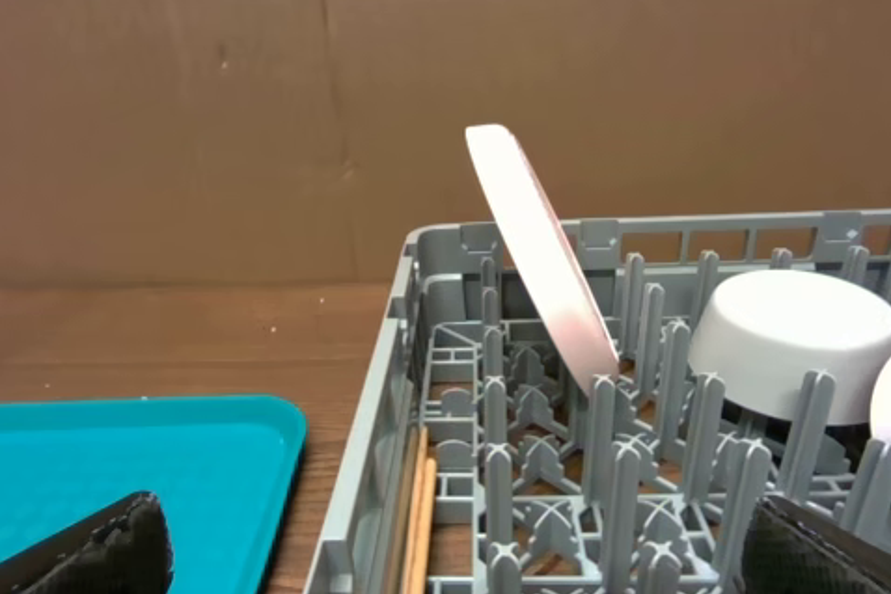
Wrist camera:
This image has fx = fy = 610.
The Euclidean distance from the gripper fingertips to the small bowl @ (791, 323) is 0.307 m.
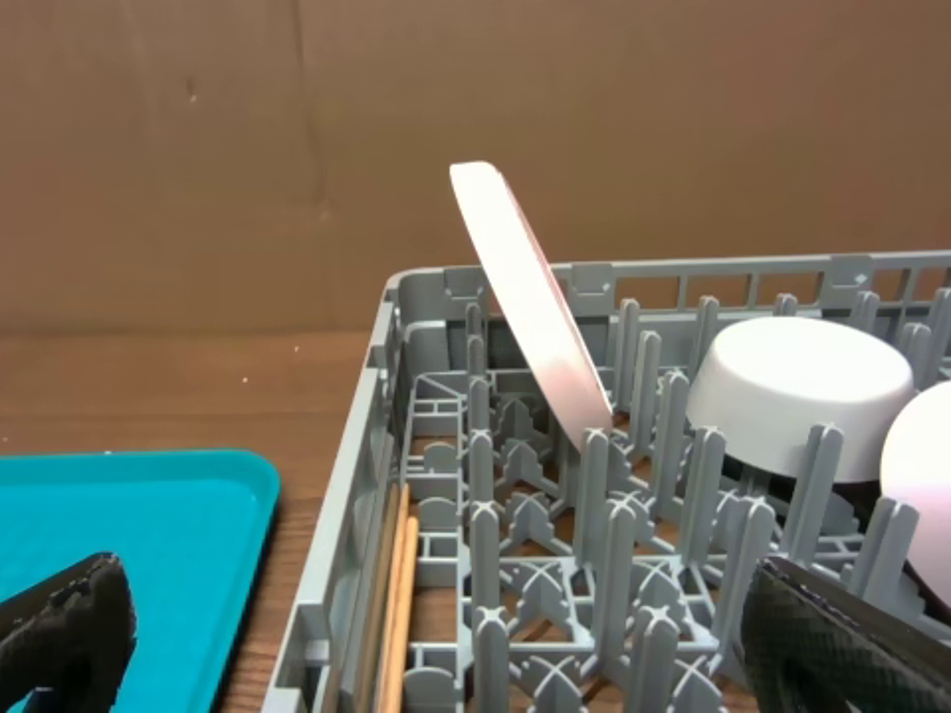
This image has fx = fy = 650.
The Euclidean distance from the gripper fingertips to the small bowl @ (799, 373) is 0.309 m.
